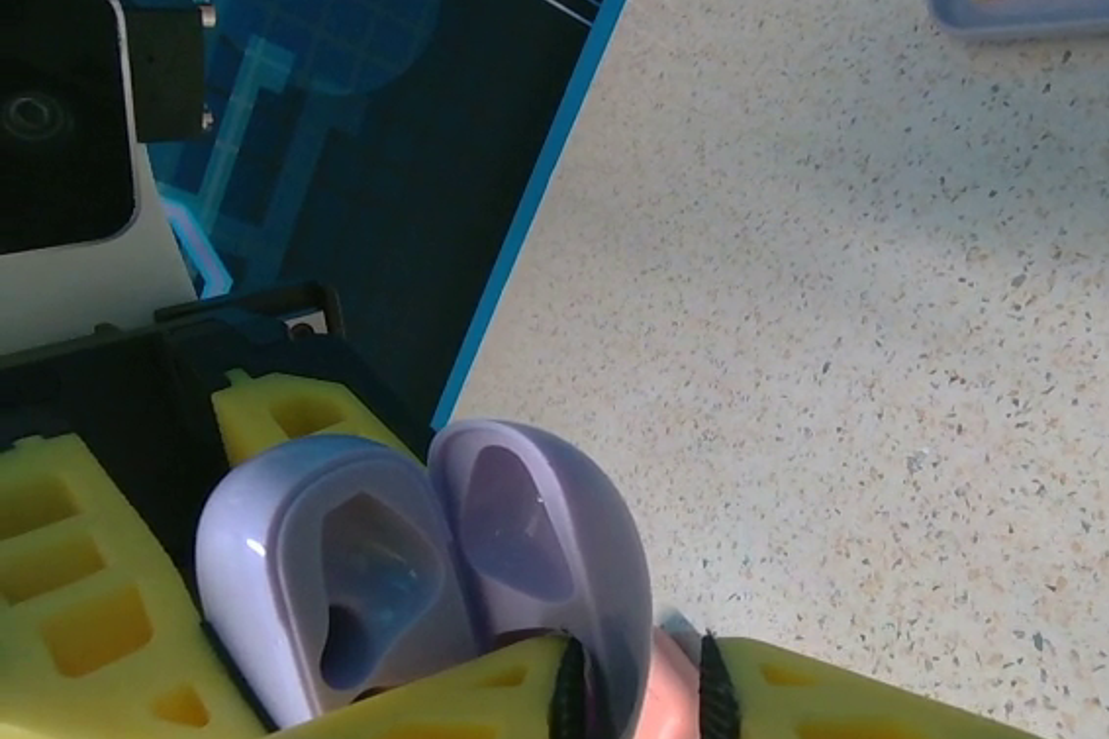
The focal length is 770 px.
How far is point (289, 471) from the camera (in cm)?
7.8
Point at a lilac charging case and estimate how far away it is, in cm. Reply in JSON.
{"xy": [545, 538], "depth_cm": 9.4}
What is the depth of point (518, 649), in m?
0.084
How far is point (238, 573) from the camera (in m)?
0.078
